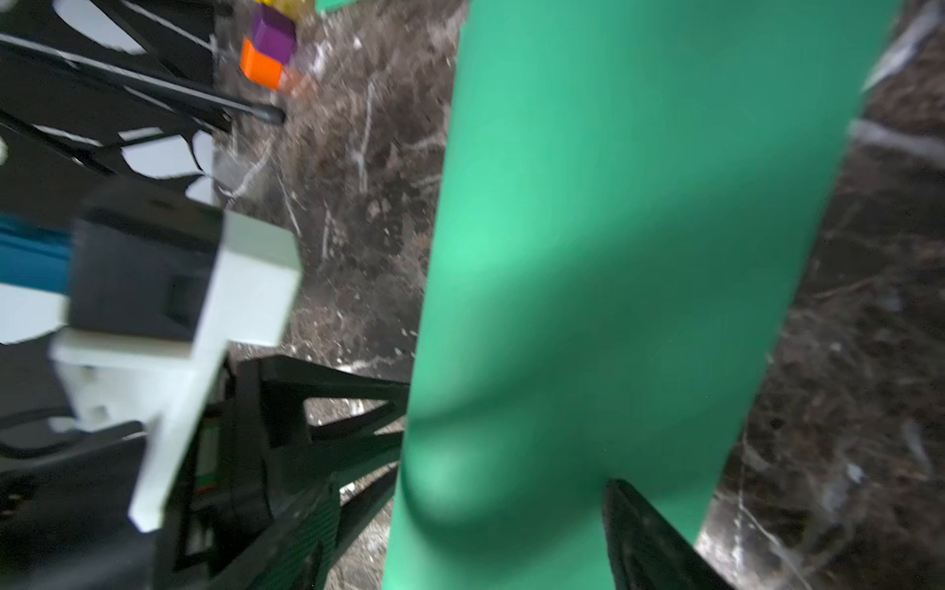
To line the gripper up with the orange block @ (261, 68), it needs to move 209 millimetres left.
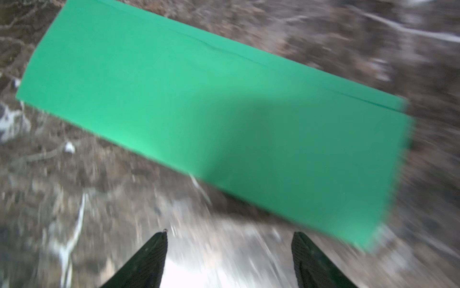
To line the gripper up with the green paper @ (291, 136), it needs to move 52 millimetres right.
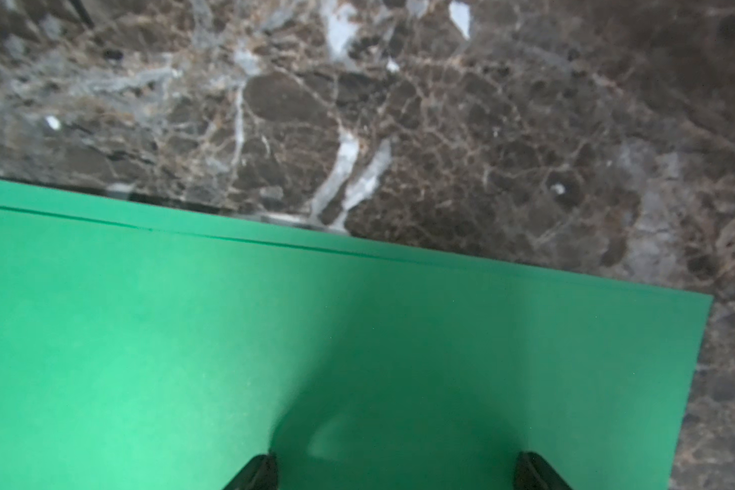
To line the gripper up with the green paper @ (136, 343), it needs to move 71 millimetres left.
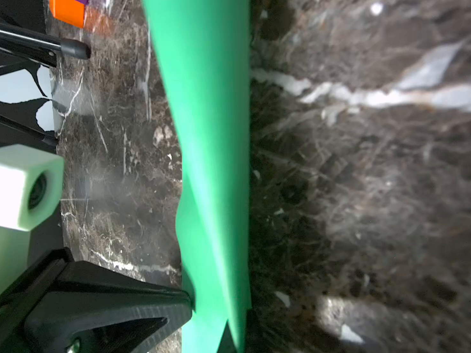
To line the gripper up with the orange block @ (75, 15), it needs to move 199 millimetres left.
